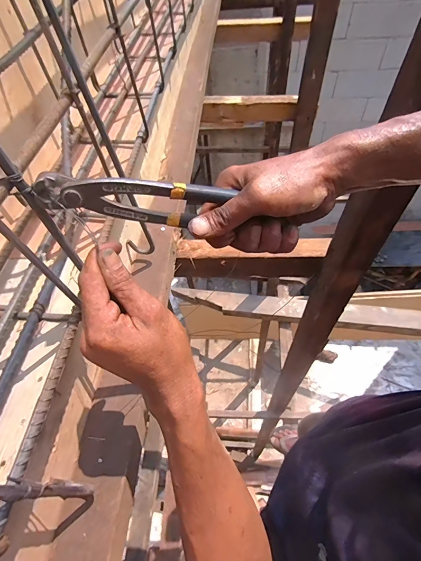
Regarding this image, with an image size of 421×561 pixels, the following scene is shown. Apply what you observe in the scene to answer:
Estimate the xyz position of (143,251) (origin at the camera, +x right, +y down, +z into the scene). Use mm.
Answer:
(-116, -50, 543)

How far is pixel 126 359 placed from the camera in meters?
0.245

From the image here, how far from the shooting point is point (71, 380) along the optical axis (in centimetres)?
37.4

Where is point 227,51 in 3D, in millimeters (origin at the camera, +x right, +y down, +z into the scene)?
(116, -1614, 2184)

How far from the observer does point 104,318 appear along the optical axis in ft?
0.782

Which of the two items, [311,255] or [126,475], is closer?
[126,475]

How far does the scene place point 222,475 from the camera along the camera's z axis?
0.296 metres

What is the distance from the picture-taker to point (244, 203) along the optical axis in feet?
0.810

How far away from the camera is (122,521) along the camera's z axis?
0.368 metres

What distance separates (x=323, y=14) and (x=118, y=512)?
1.013 meters

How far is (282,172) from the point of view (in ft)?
0.808

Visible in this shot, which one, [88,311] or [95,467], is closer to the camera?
[88,311]

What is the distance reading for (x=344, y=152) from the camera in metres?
0.244

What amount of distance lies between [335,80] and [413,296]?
170.8cm

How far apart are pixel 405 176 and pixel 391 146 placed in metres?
0.038

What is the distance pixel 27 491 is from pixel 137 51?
0.904 meters

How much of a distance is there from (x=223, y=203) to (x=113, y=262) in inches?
4.07

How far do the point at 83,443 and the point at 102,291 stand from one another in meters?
0.259

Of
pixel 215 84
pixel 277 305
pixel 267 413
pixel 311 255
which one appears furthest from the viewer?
pixel 215 84

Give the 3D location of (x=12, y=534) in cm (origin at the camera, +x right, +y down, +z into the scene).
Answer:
(-17.8, 22.8, 29.0)

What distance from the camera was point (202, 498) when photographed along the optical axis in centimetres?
28.2

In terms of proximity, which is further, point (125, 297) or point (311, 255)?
point (311, 255)

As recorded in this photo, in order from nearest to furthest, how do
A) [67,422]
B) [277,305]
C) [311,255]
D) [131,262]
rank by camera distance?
[67,422] → [131,262] → [311,255] → [277,305]
